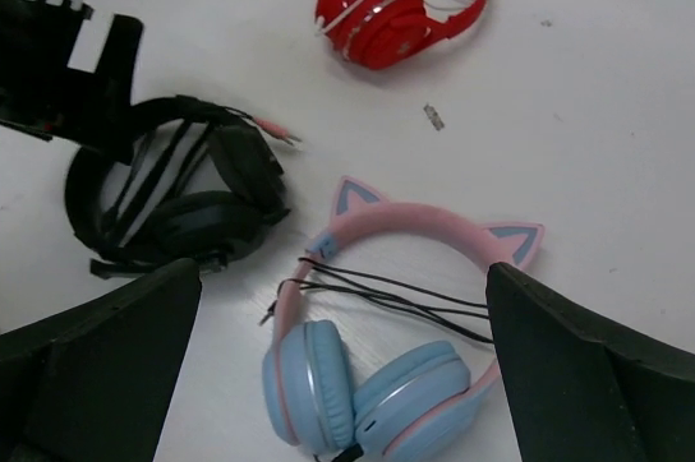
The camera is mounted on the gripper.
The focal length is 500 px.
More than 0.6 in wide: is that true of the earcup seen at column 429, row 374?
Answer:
Yes
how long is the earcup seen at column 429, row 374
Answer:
3.2 in
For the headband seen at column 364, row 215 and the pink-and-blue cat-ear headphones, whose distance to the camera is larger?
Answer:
The headband
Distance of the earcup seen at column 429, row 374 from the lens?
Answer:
12.1 in
